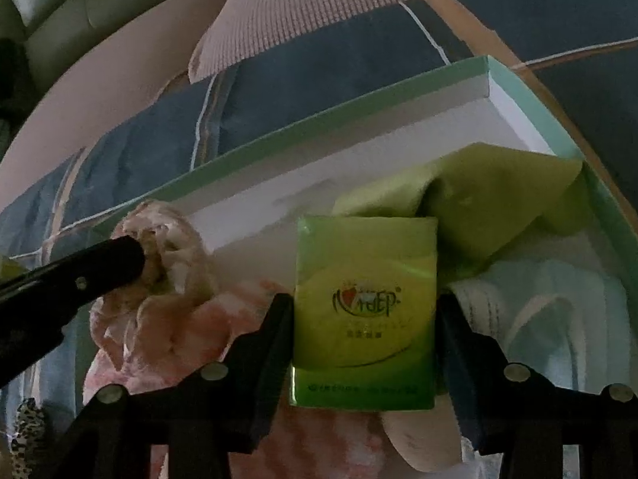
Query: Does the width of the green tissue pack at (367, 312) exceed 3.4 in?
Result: no
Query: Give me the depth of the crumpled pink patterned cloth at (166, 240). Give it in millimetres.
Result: 141 mm
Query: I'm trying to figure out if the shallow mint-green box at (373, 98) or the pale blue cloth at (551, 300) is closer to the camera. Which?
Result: the pale blue cloth
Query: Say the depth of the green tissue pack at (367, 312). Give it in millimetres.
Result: 108 mm
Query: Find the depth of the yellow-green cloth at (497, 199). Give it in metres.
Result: 0.123 m
